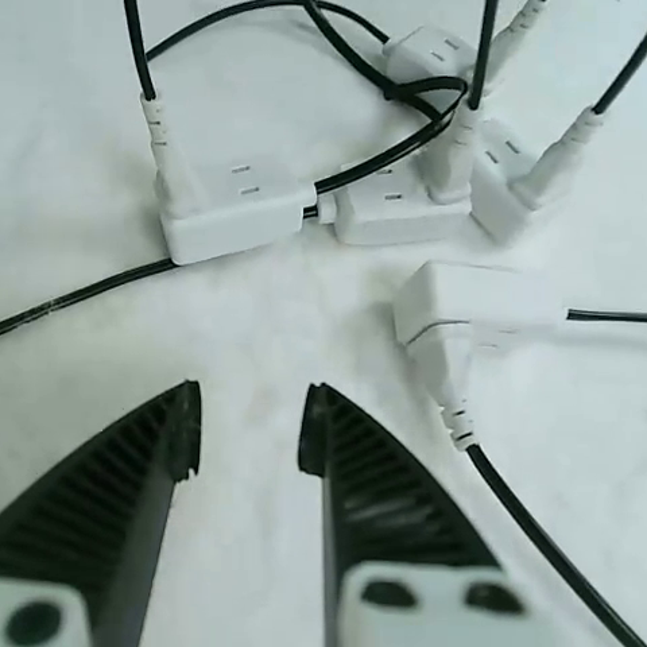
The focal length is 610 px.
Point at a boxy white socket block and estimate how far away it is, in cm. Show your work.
Pixel: (251, 202)
Edge pixels: (161, 223), (312, 185)
Size in pixels = sqrt((312 - 161)**2 + (223 - 185)**2) = 156 px
Real size ~ 5.8 cm
Distance from the camera = focal length * real size / size in pixels = 610 * 5.8 / 156 = 22.7 cm
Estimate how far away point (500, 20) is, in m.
0.333
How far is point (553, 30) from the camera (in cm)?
33.5
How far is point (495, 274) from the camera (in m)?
0.213
